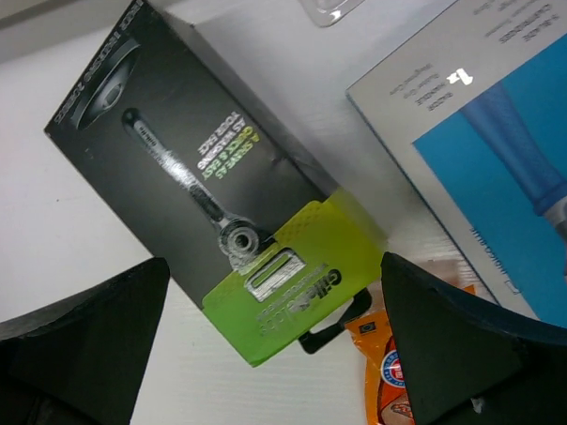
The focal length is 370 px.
What's the range from the camera to pixel (545, 422)? A rough figure will do.
2in.

Which is nearest the camera out of the blue box at (492, 147) and pixel (335, 83)?
The blue box at (492, 147).

Camera distance of pixel (184, 81)? A rough figure will do.
7in.

